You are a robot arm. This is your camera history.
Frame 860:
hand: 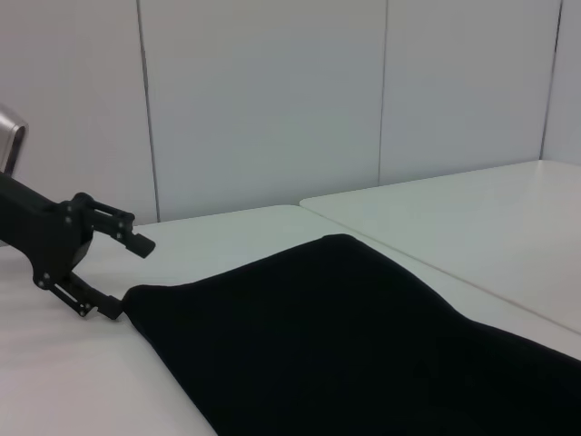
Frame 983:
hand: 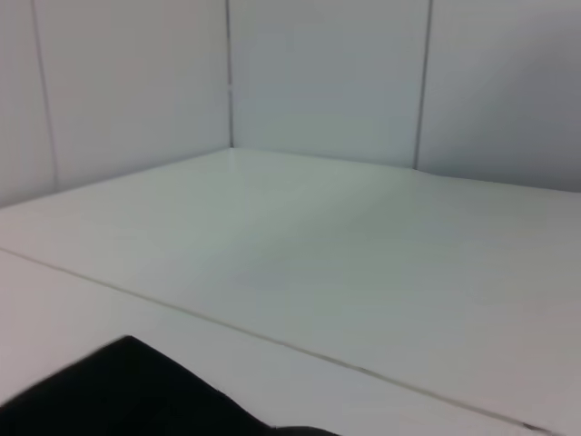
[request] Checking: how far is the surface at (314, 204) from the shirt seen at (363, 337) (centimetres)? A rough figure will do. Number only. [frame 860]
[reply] 42
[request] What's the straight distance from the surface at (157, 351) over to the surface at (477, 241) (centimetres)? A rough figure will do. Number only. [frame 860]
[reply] 43
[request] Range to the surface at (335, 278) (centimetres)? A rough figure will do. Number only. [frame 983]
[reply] 54
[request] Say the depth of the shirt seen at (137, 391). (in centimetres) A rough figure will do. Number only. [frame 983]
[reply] 37
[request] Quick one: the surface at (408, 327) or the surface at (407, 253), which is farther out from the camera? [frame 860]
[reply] surface at (407, 253)
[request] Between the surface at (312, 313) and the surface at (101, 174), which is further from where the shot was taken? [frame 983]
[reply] surface at (101, 174)
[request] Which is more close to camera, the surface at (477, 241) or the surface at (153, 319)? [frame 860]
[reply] surface at (153, 319)
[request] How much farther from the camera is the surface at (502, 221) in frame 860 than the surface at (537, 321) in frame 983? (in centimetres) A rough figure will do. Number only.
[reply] 31
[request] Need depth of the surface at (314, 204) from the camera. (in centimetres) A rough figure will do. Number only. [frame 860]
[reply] 85
